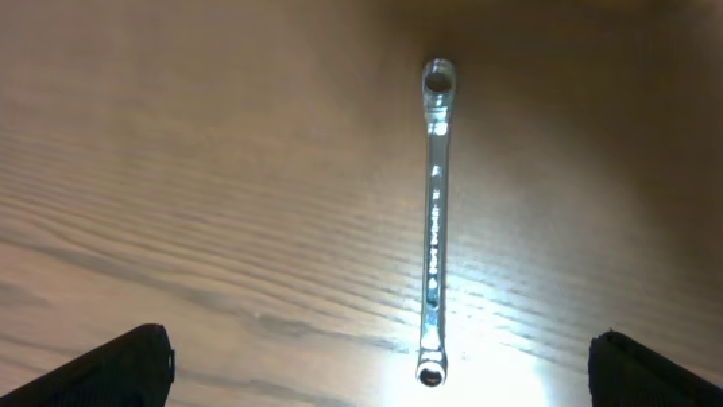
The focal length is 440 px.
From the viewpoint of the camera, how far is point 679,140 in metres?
0.19

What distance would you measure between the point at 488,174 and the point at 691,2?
118mm

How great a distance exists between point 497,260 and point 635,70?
4.38 inches

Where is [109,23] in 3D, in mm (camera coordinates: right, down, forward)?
(-151, -108, 266)

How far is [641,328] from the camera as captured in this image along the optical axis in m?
0.21

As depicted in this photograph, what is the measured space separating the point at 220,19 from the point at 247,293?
0.16 meters

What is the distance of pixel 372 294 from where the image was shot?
0.787ft

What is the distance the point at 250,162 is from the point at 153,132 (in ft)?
0.22

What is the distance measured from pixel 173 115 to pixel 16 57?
120 mm

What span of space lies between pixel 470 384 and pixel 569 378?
0.166ft

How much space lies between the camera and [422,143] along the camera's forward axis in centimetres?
22.5

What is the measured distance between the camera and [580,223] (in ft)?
0.69

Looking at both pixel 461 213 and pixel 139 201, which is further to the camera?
pixel 139 201

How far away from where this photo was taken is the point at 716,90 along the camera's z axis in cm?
18.8

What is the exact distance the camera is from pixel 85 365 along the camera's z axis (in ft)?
0.24

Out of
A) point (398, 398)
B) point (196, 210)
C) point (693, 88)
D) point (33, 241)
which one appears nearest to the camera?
point (693, 88)

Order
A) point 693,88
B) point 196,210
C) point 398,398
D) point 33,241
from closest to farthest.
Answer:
point 693,88
point 398,398
point 196,210
point 33,241

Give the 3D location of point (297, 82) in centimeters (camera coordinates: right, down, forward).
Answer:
(-3.5, -6.6, 23.9)

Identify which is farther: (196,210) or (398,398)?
(196,210)

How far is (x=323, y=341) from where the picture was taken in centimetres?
25.1

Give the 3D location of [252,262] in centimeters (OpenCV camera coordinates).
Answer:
(-6.2, 3.4, 25.7)

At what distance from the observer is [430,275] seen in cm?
22.7
